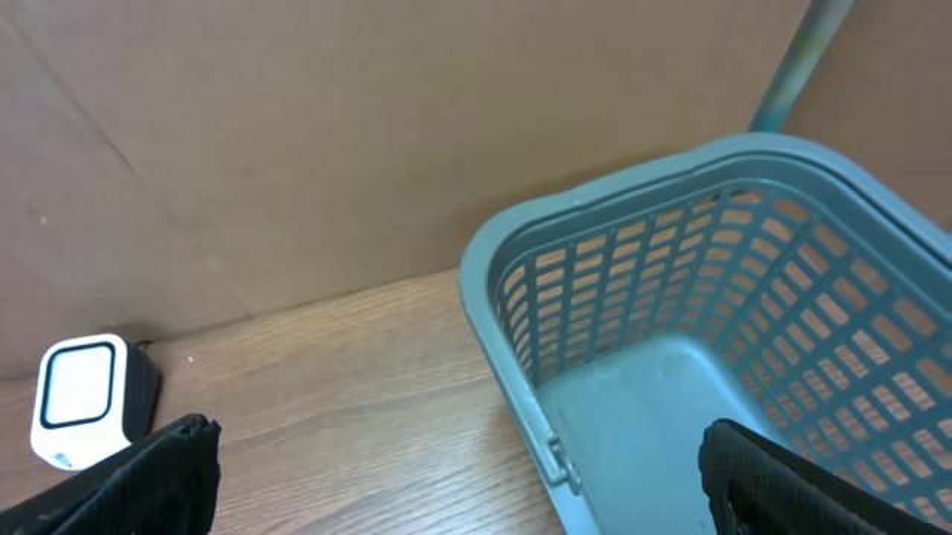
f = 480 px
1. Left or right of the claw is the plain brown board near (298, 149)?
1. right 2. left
2
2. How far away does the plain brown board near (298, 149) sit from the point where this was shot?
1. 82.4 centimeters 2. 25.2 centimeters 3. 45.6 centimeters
3
